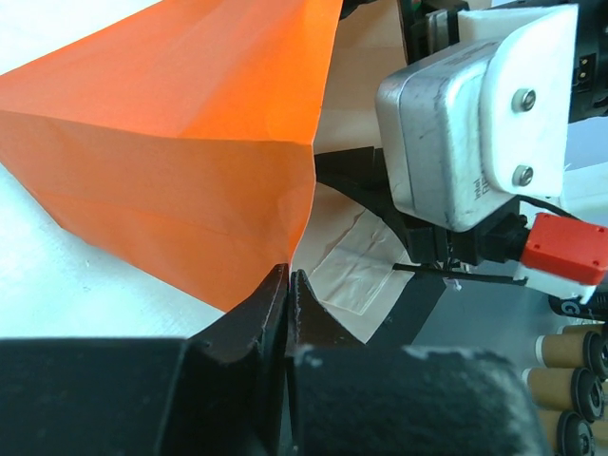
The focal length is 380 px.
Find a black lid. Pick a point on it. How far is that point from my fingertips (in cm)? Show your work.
Where the fingertips would meet: pixel (289, 275), depth ≈ 14.9 cm
Black lid: pixel (585, 389), depth ≈ 61.8 cm
Forward = object depth − fingertip depth = 61.8 − 14.9 = 46.9 cm
Right of the fingertips ≈ 48.0 cm
Down from the fingertips ≈ 24.7 cm
Distance = √(forward² + right² + down²) = √(46.9² + 48.0² + 24.7²) = 71.5 cm
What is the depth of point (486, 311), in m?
0.651
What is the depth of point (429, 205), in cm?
10.9
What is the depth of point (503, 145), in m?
0.094
